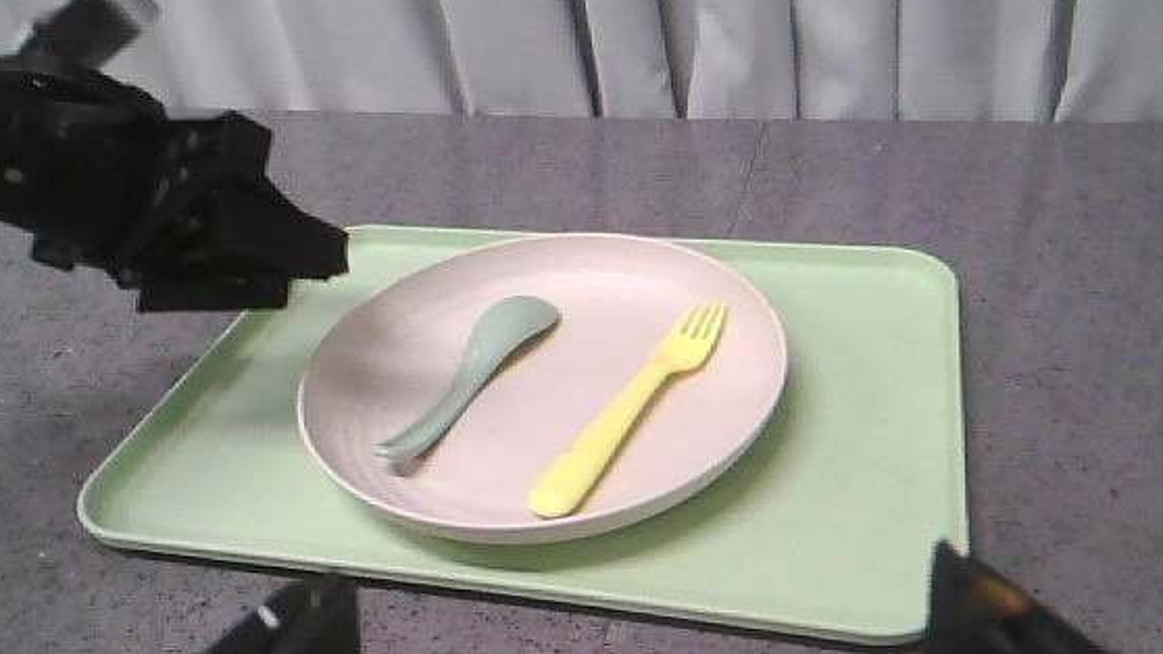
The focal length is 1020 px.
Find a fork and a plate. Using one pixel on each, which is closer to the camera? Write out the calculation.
Fork: at (567, 482), depth ≈ 43.5 cm
Plate: at (386, 359), depth ≈ 51.9 cm
Comparison: 43.5 < 51.9
Answer: fork
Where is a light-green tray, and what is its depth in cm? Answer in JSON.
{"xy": [813, 536], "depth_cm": 41.1}
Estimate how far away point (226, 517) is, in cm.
45.2
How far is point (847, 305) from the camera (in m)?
0.54
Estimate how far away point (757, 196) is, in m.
0.66
